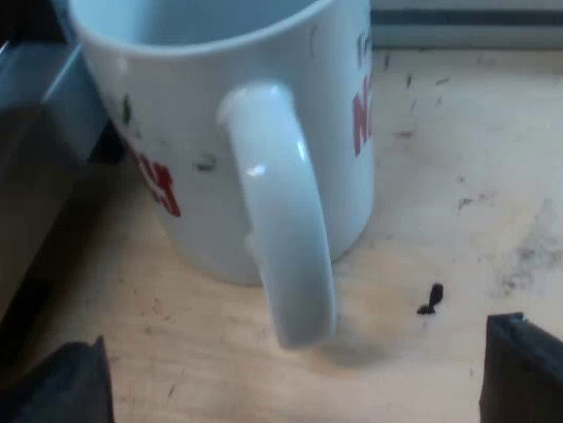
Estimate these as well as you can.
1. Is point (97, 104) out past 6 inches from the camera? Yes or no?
Yes.
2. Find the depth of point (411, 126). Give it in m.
Approximately 0.261 meters.
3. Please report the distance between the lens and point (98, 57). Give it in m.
Approximately 0.163 meters.
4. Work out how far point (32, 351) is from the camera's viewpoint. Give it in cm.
Approximately 21.4 centimeters.
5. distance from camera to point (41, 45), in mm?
Approximately 237 millimeters.
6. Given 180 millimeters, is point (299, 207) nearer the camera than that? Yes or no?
Yes.
